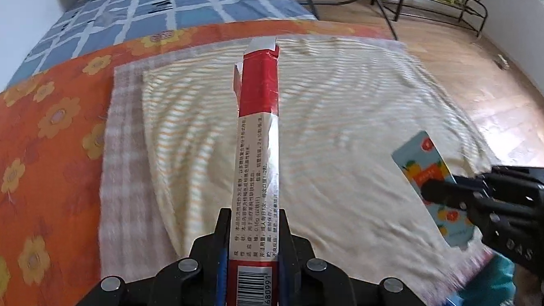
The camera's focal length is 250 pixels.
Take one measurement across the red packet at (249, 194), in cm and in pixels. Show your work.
Actual size ≈ 1.7 cm
Edge pixels: (233, 194), (278, 196)
Apparent size = √((278 − 233)² + (196 − 194)²) = 45 px
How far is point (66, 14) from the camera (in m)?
0.836
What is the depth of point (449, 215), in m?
0.152
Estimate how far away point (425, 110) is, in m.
0.375
